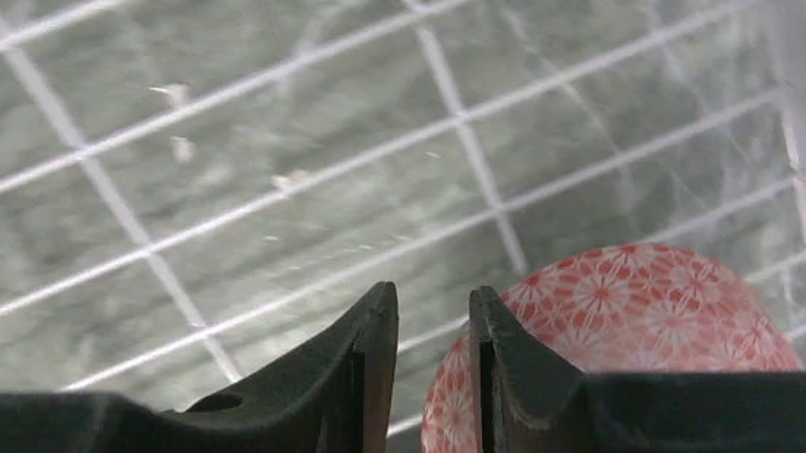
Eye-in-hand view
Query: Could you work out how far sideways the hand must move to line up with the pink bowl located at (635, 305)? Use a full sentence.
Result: The horizontal offset in the image from the tool tip to the pink bowl located at (635, 305) is 5.1cm to the right.
